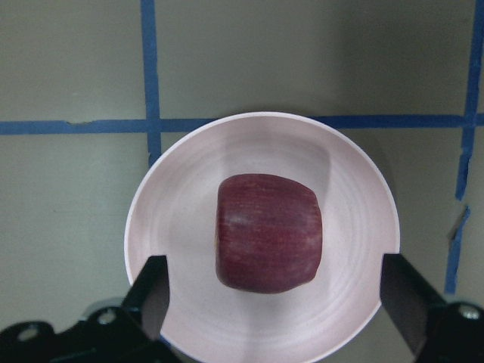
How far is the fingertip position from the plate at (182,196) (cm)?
12.0
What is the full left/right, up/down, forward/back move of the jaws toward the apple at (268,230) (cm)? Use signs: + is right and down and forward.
(-0.1, -0.3, +3.8)
